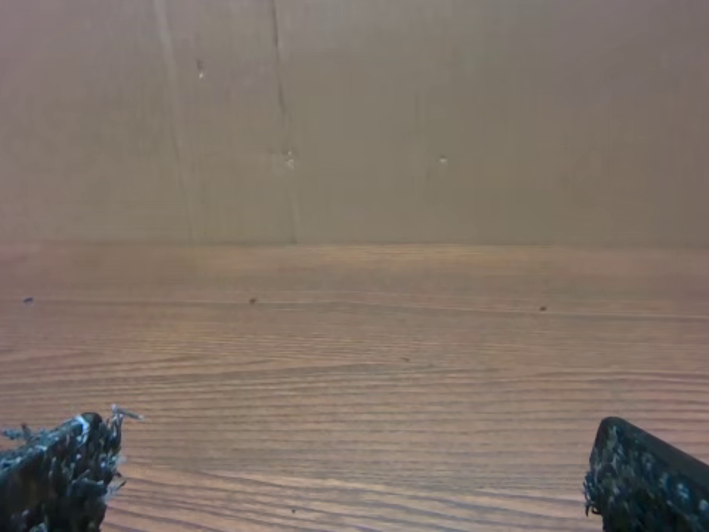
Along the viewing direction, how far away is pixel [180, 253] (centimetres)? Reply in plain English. 64.0 cm from the camera.
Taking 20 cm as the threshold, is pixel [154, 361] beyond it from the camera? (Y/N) Y
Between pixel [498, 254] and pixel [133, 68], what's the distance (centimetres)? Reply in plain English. 50.4 cm
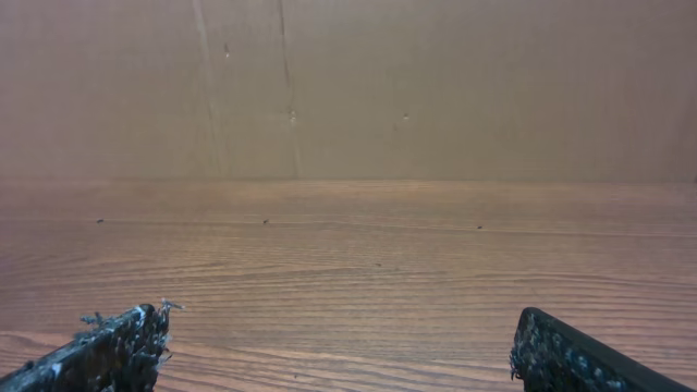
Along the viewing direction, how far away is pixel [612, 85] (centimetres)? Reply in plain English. 53.1 cm from the camera.
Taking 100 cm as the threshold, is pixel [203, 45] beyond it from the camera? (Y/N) N
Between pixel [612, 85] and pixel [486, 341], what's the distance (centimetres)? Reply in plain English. 46.4 cm
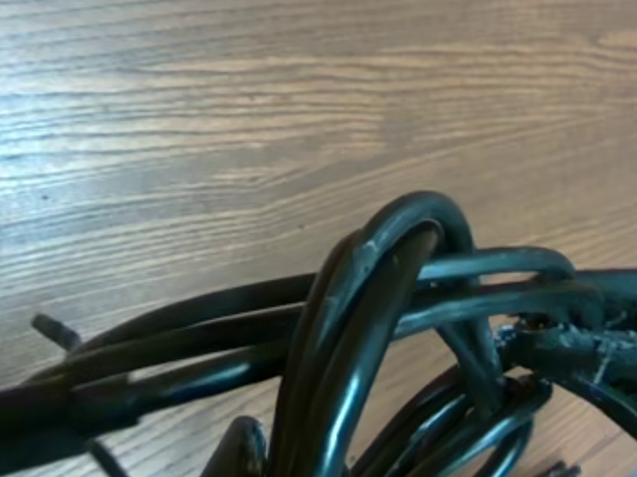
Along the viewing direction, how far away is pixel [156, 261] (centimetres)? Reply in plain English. 33.0 cm from the camera.
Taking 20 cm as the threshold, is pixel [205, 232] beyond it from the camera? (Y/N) Y
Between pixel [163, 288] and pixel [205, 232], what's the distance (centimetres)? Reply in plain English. 4.1 cm
